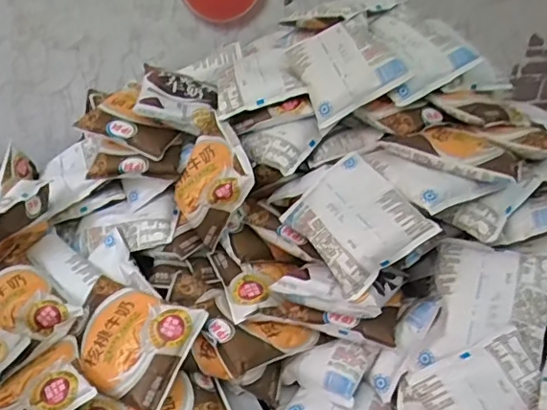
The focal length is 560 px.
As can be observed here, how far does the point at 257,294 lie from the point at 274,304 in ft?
0.062

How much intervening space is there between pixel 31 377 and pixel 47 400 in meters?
0.033

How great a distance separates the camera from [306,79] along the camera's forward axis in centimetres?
57.9

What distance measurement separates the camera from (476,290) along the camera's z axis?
0.475 m

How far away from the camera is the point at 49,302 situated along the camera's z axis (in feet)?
1.637

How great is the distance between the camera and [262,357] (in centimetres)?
47.9

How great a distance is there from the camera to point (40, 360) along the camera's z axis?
47.3cm

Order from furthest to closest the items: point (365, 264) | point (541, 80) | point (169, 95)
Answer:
point (541, 80) → point (169, 95) → point (365, 264)

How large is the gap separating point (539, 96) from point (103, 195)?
82.4 cm

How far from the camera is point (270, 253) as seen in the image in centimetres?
57.3

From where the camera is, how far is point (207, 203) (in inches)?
20.96

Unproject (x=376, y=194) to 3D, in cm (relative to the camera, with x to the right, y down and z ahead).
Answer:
(9.2, -0.9, 50.3)

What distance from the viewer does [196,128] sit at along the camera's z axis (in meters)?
0.587

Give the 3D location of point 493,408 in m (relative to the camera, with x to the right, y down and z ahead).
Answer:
(0.164, 0.152, 0.427)

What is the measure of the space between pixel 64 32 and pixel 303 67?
0.309 m

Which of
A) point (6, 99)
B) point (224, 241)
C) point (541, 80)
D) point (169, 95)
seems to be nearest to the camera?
point (224, 241)

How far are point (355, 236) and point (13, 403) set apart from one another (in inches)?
12.10

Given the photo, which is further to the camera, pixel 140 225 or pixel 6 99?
pixel 6 99

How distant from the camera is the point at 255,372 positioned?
50.4 cm

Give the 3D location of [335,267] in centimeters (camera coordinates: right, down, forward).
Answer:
(5.3, 5.3, 48.0)

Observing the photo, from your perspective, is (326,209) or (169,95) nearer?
(326,209)

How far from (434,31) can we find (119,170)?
0.360 m

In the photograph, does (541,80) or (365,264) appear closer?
(365,264)
